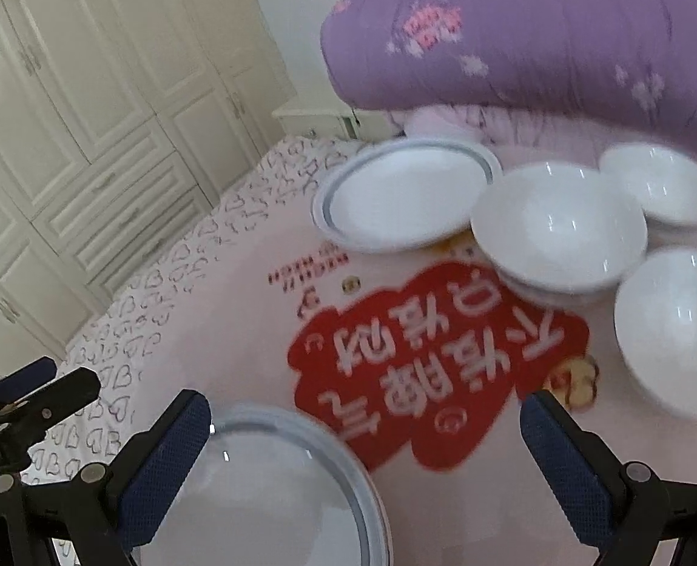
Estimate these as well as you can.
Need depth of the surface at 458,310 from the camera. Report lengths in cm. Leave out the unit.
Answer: 28.2
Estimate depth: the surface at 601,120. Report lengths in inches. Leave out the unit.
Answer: 18.6
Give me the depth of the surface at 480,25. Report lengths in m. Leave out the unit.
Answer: 0.453
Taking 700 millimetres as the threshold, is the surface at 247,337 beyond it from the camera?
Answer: Nope
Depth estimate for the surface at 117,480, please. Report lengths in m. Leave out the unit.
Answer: 0.063
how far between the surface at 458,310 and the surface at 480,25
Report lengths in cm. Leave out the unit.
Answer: 47.0
